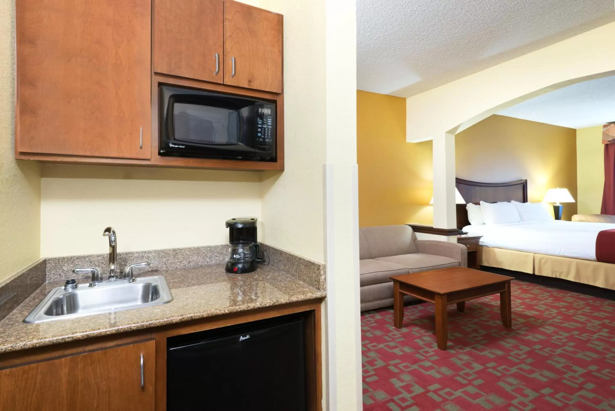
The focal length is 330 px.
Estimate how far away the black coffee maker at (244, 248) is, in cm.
184.2
